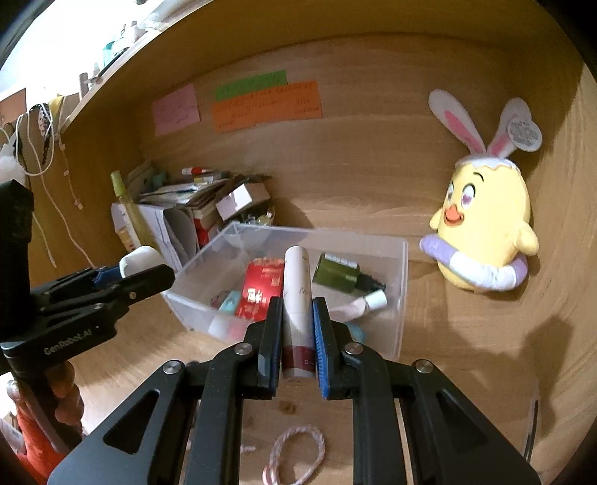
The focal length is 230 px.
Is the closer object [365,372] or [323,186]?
[365,372]

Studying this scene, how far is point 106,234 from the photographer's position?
403 millimetres

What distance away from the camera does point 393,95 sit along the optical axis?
26.1cm

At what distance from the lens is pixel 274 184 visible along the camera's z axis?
41.6 cm

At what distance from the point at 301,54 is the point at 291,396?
0.451 metres

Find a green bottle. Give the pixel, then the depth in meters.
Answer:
(336,274), 0.276 meters

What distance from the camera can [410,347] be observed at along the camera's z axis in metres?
0.214

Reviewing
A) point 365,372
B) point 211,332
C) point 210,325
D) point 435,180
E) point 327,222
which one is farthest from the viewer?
point 327,222

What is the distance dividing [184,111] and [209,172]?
0.148m

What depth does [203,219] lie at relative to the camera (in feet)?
1.257

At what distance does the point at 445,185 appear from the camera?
0.306 meters

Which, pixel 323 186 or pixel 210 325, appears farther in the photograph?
pixel 323 186

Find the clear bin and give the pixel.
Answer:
[401, 299]

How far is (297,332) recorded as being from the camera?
0.305 ft

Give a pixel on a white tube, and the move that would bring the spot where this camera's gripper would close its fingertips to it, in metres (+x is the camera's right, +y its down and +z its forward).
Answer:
[297,310], offset (0.000, -0.008, -0.026)

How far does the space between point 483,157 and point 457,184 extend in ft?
0.173

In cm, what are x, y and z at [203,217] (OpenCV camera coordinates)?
(-16.0, -5.4, 38.4)

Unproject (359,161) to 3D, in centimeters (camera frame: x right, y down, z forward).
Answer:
(10.4, -13.8, 34.2)

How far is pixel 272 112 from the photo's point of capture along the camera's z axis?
0.337 metres

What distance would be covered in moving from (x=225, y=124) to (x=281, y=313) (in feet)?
1.302
